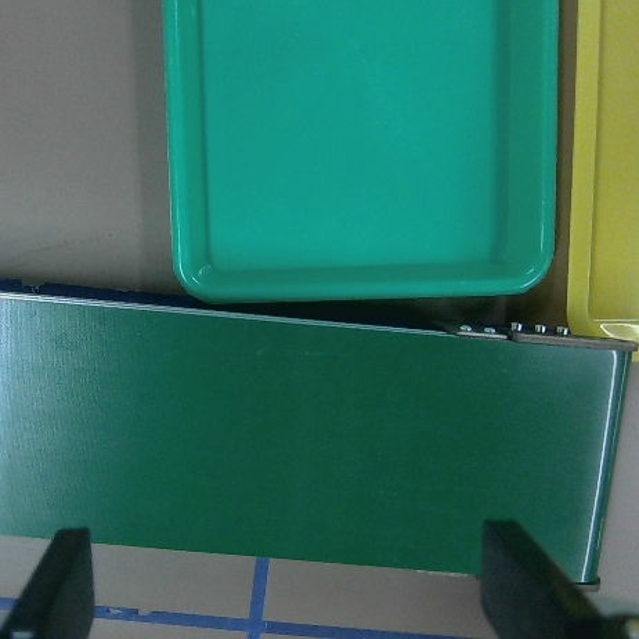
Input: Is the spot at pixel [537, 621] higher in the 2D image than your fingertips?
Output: No.
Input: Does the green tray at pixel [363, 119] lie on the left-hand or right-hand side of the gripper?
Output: Easy: right.
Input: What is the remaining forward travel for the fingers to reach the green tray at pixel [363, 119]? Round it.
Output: Roughly 30 centimetres.
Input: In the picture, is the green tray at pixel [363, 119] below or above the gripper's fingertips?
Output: In the picture, the green tray at pixel [363, 119] is above the gripper's fingertips.
